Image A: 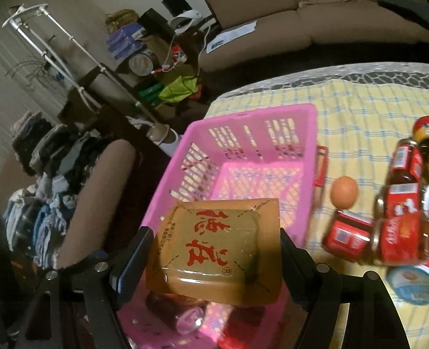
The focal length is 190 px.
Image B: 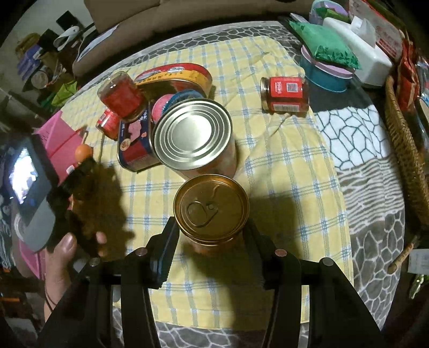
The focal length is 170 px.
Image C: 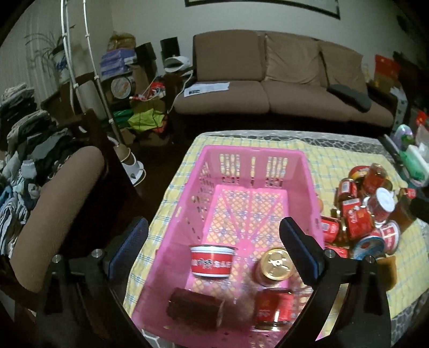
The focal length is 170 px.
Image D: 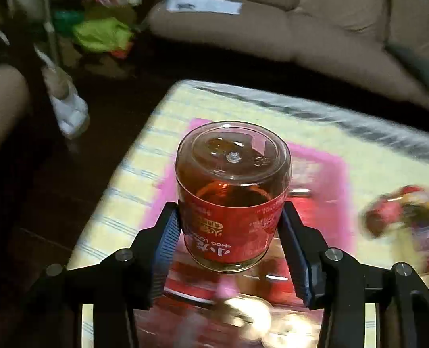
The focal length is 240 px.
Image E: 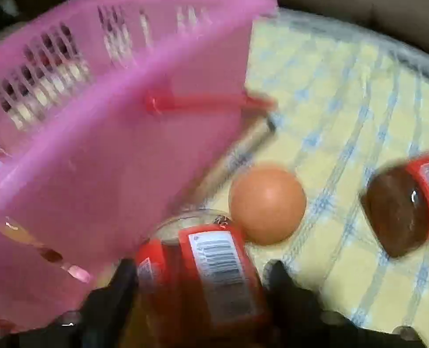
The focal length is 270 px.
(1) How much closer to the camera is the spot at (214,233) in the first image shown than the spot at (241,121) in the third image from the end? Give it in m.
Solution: 0.880 meters
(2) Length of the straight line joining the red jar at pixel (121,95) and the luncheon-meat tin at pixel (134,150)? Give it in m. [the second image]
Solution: 0.072 meters
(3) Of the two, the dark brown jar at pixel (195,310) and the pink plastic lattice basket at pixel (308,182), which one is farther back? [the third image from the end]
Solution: the pink plastic lattice basket
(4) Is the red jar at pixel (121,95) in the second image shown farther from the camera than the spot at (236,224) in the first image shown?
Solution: yes
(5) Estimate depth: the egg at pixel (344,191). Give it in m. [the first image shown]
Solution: 0.182 meters
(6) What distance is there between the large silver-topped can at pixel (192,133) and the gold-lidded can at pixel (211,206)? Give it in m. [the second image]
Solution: 0.067 meters
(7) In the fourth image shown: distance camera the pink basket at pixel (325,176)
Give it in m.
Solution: 0.295 meters
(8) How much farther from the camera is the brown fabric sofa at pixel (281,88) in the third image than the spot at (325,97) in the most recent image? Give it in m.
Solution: 0.781 meters
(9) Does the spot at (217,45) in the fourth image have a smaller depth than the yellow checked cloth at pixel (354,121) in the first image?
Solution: no
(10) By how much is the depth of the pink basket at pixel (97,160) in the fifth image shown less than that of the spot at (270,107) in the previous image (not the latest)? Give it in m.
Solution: 0.380 meters
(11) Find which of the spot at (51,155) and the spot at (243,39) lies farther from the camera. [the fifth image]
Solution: the spot at (243,39)
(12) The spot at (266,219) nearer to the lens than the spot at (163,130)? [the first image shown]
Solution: yes
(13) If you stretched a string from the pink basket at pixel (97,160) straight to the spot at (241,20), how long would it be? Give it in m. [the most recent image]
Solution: 0.093 meters
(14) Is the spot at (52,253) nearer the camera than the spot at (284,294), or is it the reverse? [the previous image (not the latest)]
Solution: the spot at (284,294)
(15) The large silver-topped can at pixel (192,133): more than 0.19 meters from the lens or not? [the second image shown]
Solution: no
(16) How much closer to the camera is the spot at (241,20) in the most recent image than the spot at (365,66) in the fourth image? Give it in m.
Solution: 0.694 meters
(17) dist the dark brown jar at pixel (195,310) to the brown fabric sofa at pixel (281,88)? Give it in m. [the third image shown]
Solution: 1.236 meters
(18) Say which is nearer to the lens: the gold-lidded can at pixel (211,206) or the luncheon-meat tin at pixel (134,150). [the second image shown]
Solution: the gold-lidded can
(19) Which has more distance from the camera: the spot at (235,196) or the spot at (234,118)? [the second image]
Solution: the spot at (234,118)
